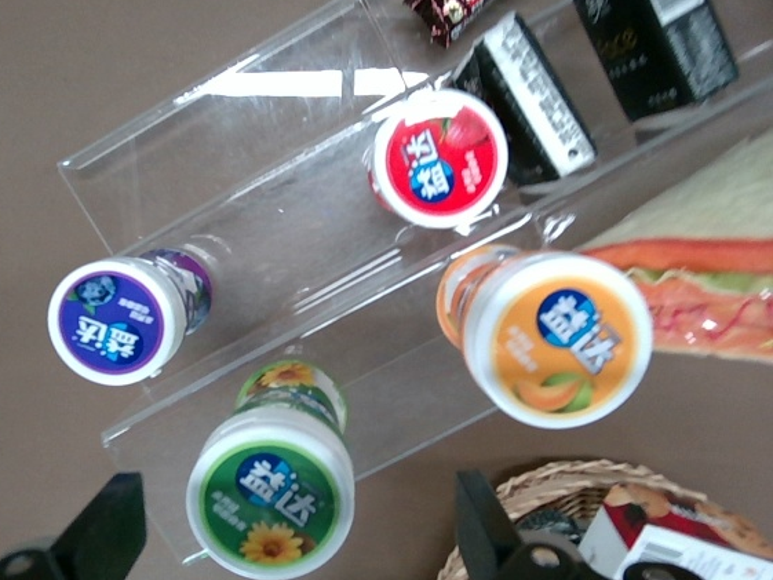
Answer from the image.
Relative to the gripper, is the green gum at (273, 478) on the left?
yes
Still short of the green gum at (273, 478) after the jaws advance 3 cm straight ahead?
no
